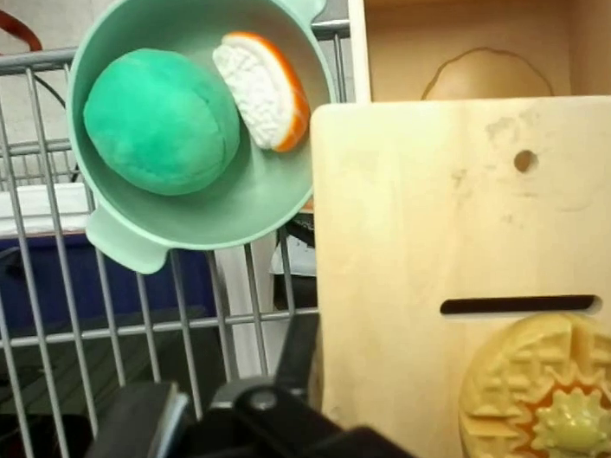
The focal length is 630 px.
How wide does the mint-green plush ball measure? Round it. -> 6 cm.
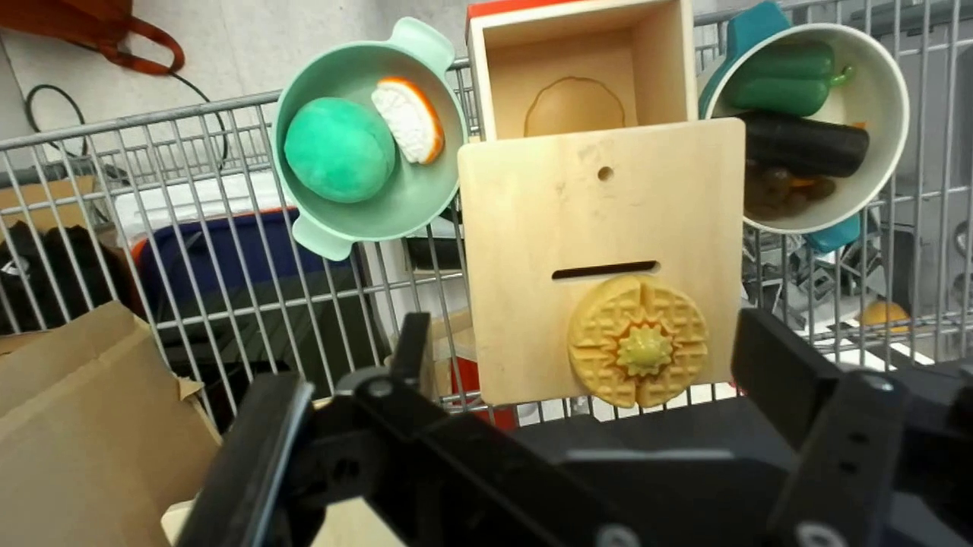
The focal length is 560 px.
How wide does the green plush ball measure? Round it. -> 7 cm.
